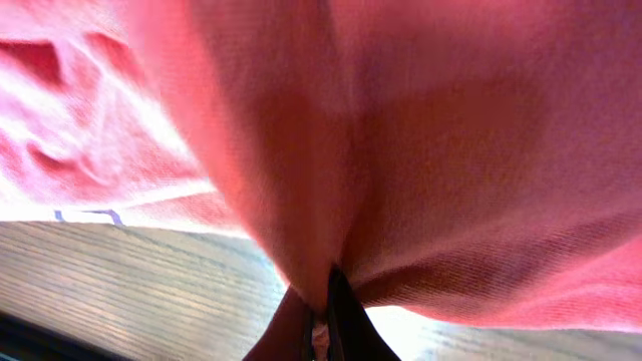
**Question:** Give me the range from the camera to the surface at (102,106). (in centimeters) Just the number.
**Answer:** 11.1

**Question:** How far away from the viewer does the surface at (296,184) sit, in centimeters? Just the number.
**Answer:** 9.2

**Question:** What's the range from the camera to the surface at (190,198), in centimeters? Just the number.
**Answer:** 12.0

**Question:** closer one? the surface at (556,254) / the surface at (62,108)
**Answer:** surface at (556,254)

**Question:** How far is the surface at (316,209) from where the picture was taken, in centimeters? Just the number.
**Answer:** 9.3

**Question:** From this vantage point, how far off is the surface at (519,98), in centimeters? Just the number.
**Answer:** 7.8

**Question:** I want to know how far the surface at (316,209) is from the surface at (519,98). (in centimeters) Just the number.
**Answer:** 5.9

